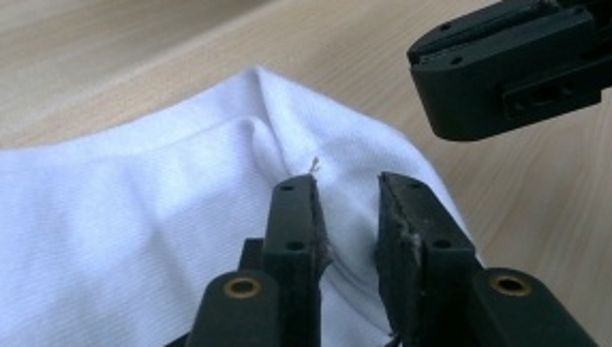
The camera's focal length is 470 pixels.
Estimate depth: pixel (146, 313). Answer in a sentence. The range from the camera to pixel (146, 313) is 10.6 centimetres.
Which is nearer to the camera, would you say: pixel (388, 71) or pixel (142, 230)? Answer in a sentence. Between pixel (388, 71) and pixel (142, 230), the one that comes first in depth is pixel (142, 230).
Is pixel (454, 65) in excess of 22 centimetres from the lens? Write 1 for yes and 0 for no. 0
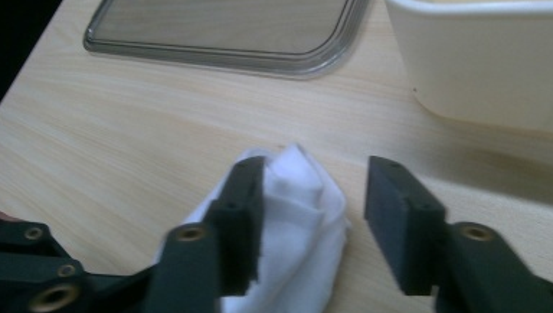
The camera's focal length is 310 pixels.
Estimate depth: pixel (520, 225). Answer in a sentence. The range from the camera to pixel (520, 225) is 11.7 centimetres.
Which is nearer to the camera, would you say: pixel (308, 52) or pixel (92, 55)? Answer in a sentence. Between pixel (308, 52) and pixel (92, 55), the one that comes first in depth is pixel (308, 52).
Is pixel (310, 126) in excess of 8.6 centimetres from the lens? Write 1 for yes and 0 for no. 1
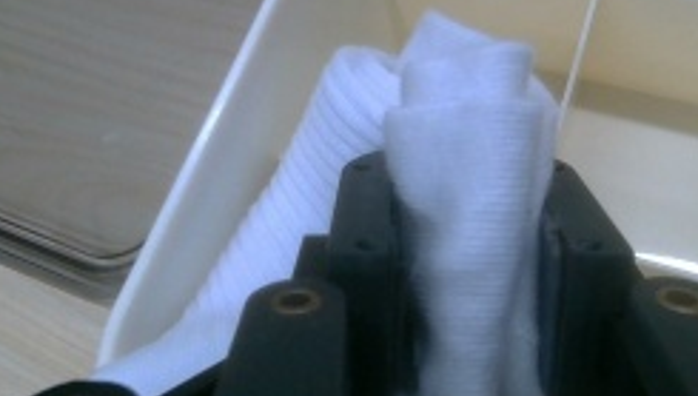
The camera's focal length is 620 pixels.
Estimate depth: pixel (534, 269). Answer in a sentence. The range from the camera to pixel (534, 269) is 8.4 centimetres.
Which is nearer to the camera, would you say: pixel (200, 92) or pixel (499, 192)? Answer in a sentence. Between pixel (200, 92) and pixel (499, 192), the one that comes first in depth is pixel (499, 192).
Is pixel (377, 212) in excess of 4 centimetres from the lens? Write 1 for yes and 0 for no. 1
